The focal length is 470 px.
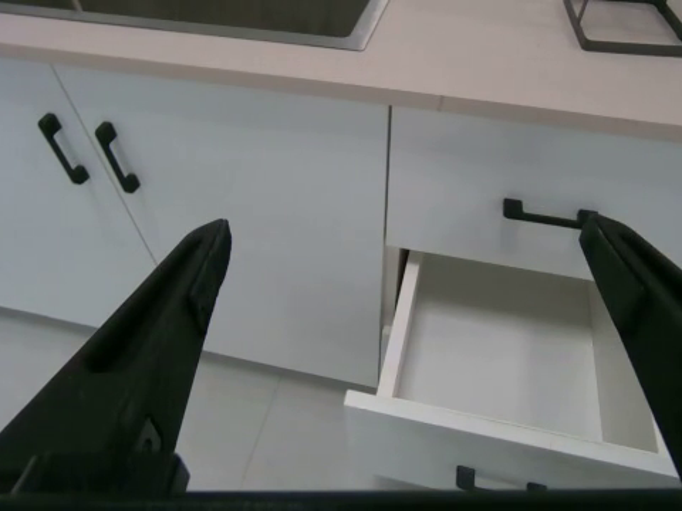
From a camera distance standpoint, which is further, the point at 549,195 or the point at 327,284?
the point at 327,284

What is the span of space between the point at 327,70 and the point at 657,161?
1.101ft

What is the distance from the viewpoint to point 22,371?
114.7 centimetres

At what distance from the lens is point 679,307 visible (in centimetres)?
8.9

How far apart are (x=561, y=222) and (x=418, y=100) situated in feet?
0.677

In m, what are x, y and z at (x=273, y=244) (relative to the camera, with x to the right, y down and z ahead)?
(-0.096, -0.015, 0.682)

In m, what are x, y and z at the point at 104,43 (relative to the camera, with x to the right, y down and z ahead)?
(-0.255, -0.230, 0.526)

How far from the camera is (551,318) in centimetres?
73.6

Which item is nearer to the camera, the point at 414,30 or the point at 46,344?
the point at 414,30

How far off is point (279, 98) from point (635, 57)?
382 millimetres

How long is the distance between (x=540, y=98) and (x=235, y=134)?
0.333 m

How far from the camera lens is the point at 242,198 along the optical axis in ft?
2.056

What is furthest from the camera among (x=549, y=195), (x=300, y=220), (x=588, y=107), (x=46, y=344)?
(x=46, y=344)

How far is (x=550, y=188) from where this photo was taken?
487 millimetres

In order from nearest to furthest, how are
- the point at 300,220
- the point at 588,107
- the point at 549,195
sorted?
the point at 588,107 → the point at 549,195 → the point at 300,220

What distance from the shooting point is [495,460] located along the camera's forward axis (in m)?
0.490

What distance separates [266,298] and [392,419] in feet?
1.217

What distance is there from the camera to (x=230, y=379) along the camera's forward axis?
1.075 meters

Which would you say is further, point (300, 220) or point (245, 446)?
point (245, 446)

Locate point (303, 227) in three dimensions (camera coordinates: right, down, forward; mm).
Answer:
(-50, -37, 636)

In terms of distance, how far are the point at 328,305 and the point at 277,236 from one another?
0.518ft

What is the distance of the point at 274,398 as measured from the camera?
1.040m

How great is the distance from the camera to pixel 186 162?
0.608 meters
